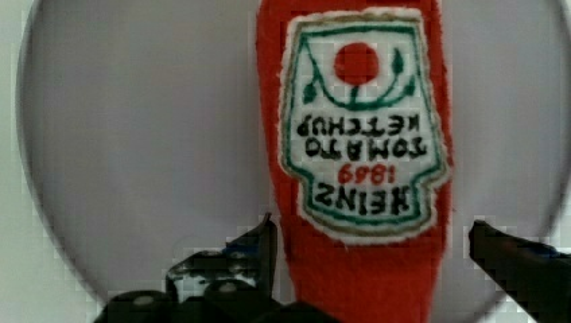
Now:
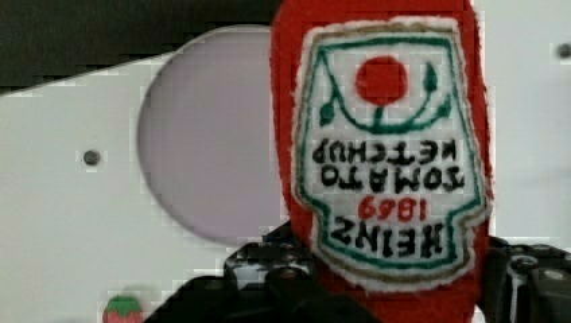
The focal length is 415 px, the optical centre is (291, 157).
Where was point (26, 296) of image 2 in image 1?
out of view
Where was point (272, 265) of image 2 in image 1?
on the gripper
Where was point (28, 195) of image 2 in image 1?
out of view
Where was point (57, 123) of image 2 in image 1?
out of view
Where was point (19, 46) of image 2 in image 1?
out of view
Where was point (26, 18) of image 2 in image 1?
out of view
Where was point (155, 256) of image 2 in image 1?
out of view
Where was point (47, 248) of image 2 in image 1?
out of view
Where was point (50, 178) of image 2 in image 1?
out of view
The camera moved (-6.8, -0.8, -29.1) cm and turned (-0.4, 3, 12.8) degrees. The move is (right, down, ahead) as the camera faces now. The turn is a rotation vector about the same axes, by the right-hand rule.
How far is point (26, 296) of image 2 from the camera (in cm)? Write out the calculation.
Same point in image 1: out of view, so can't triangulate
Estimated depth ≈ 46.7 cm
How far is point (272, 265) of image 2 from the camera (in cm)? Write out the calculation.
Same point in image 1: it moves with the camera, so can't triangulate
Estimated depth ≈ 11.4 cm
